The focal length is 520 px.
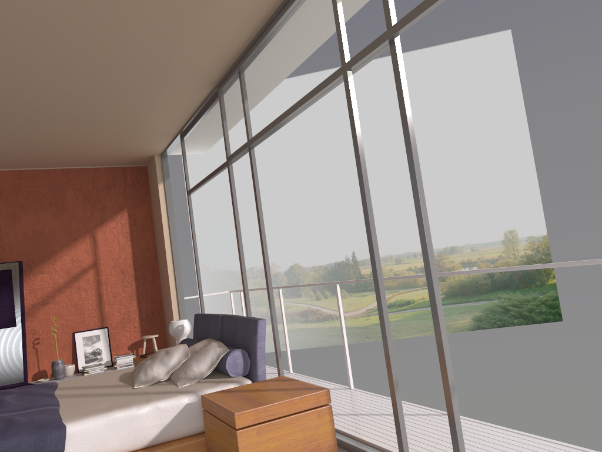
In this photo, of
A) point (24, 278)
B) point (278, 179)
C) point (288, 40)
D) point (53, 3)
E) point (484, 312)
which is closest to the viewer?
point (53, 3)

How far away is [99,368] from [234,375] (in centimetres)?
402

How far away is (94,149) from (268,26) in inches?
148

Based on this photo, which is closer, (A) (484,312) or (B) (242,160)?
(A) (484,312)

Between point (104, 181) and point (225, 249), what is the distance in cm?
1753

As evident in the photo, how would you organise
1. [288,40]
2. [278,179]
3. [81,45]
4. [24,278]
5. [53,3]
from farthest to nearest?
[278,179] → [24,278] → [288,40] → [81,45] → [53,3]

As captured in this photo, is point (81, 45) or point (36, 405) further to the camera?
point (81, 45)

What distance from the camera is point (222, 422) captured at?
2.84m

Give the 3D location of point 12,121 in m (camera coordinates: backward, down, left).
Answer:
(-5.38, -1.08, 2.98)

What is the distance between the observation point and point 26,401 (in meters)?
3.66

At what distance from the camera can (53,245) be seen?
7271mm

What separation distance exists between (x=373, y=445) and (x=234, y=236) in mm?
22032

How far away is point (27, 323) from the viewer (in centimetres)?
700

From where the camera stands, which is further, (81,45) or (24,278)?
(24,278)

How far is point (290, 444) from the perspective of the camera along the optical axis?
275 cm

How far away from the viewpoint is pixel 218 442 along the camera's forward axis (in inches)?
115

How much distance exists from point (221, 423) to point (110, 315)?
516 centimetres

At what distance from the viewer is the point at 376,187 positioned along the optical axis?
77.7 ft

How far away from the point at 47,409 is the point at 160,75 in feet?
9.61

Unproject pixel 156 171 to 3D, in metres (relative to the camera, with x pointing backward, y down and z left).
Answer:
(-7.50, -0.78, 2.09)

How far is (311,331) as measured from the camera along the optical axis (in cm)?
2398

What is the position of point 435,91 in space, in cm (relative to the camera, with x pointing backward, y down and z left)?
(-2331, -601, -601)

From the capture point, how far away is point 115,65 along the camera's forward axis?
441 centimetres
